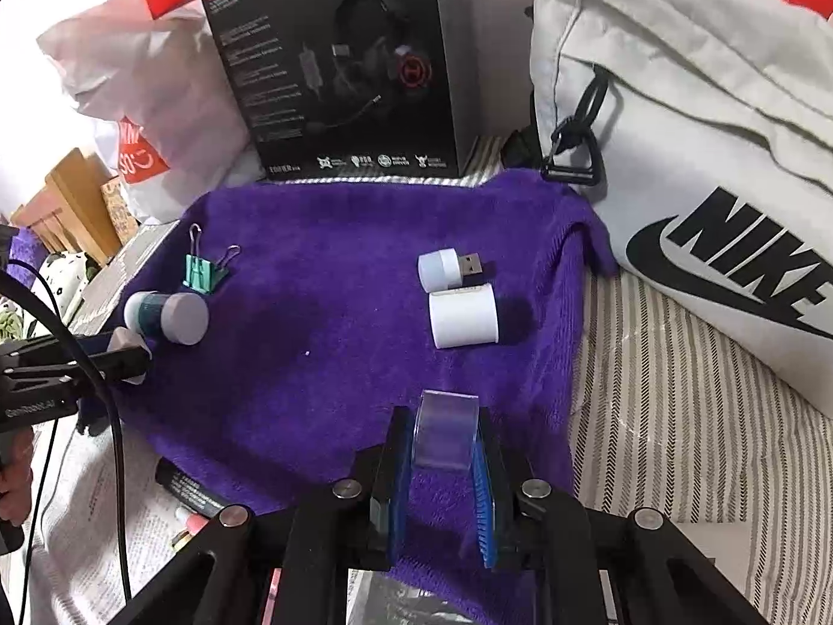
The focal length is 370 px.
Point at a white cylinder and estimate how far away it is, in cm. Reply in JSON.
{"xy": [462, 314], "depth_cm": 17.4}
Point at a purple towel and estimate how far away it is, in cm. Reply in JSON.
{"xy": [318, 339], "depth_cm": 20.8}
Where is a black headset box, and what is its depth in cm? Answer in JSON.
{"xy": [345, 35], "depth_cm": 20.6}
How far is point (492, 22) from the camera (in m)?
0.247
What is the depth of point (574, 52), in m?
0.141
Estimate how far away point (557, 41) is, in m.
0.145
